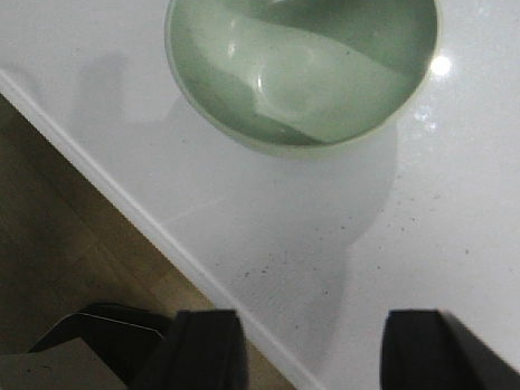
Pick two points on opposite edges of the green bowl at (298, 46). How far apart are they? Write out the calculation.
Real size: about 12.5 cm
Edges: (167, 49), (433, 49)
Size in pixels = 433 - 167 = 266 px
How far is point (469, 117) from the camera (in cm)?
31.7
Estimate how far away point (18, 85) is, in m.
0.335
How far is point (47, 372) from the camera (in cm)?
75.5
